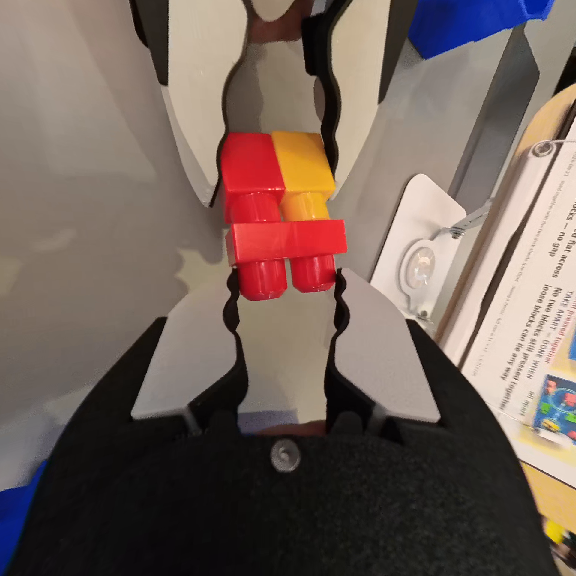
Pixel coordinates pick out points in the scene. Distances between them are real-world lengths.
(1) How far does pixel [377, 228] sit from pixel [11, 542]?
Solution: 39.3cm
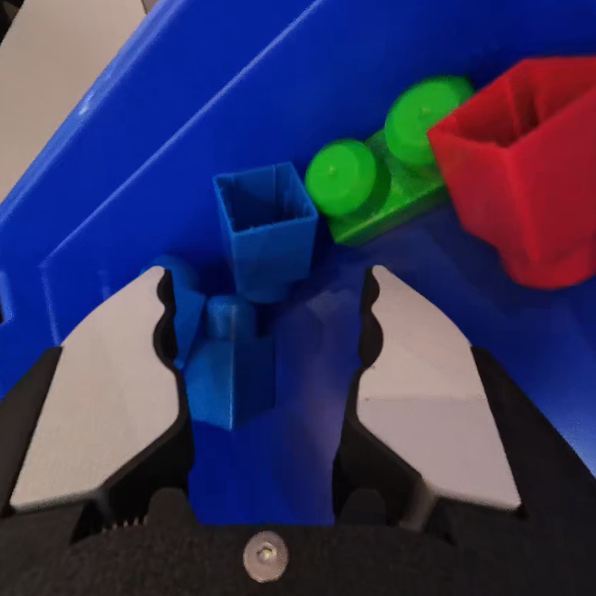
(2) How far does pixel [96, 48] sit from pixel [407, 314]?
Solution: 30.8cm
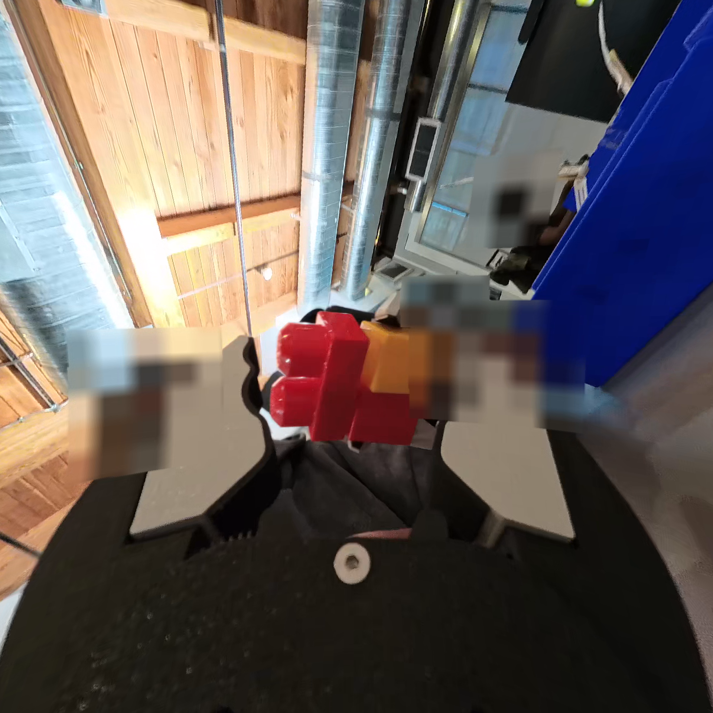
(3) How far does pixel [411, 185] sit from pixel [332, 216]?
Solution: 191.4cm
